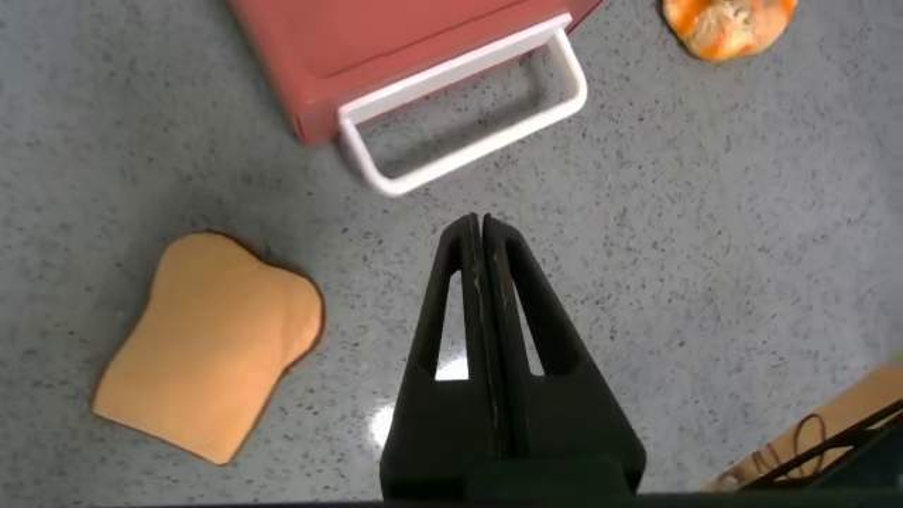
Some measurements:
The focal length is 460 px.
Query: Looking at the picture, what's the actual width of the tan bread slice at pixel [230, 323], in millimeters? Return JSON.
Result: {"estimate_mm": 79}
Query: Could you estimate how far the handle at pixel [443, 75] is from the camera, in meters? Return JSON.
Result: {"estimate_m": 0.253}
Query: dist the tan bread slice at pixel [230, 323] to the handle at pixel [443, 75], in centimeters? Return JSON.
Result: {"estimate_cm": 18.1}
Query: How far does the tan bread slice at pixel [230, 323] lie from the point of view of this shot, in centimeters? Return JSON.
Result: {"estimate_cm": 25.1}
